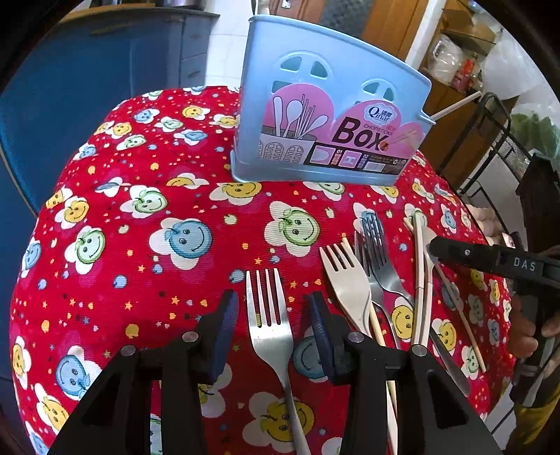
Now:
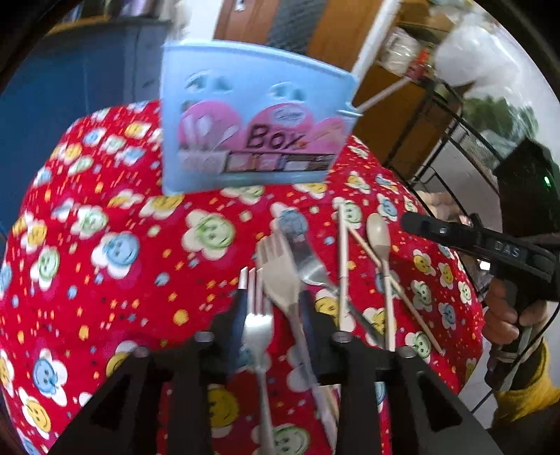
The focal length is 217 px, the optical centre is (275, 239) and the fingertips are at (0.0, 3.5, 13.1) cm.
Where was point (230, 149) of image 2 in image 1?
[316, 140]
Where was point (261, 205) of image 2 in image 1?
[343, 204]
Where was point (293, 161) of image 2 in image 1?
[372, 161]
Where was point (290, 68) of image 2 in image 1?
[384, 66]
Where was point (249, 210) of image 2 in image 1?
[332, 208]
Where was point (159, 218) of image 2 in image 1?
[235, 205]
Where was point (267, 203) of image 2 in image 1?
[348, 202]
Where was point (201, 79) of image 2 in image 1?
[295, 59]
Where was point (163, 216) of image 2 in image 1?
[240, 204]
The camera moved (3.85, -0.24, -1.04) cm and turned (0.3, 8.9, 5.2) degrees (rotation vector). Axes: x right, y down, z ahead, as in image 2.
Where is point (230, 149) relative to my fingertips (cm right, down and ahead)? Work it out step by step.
Match in image 1: (316, 140)
Lens distortion: too large to triangulate
Estimated depth ≈ 16.8 cm
Right of the camera ≈ -3.8 cm
Down from the camera ≈ -7.5 cm
From the fingertips = (right, down, depth) - fingertips = (-3.8, -7.5, 16.8) - (0.0, 3.5, 13.1) = (-3.8, -11.0, 3.7) cm
Would the fingertips close on that exact spot? no
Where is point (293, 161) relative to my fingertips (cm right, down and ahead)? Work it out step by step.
Match in image 1: (372, 161)
Lens distortion: too large to triangulate
Estimated depth ≈ 20.5 cm
Right of the camera ≈ 1.7 cm
Down from the camera ≈ -7.8 cm
From the fingertips = (right, down, depth) - fingertips = (1.7, -7.8, 20.5) - (0.0, 3.5, 13.1) = (1.7, -11.3, 7.4) cm
Would the fingertips close on that exact spot? no
